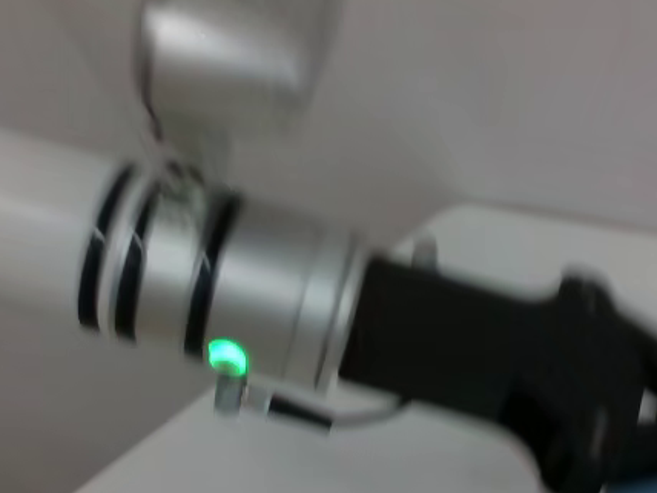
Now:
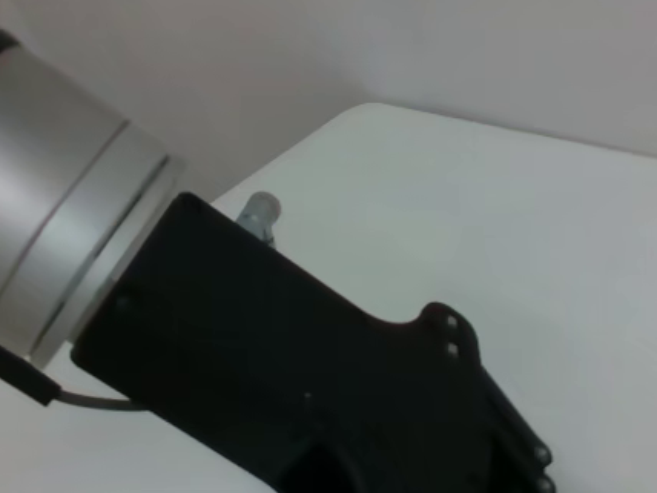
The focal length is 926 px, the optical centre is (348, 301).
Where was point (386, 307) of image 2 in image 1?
hidden
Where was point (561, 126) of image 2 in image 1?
[647, 234]
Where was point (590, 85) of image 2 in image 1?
out of view
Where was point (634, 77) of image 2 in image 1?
out of view
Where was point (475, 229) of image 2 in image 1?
hidden
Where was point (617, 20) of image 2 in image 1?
out of view
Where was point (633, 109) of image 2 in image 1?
out of view
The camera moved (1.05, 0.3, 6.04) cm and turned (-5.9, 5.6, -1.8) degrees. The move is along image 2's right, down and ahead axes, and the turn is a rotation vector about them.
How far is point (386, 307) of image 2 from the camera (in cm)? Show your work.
Match in image 1: hidden, so can't triangulate
Depth ≈ 54.0 cm
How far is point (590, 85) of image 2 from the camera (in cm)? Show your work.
Match in image 1: out of view, so can't triangulate
Depth ≈ 55.1 cm
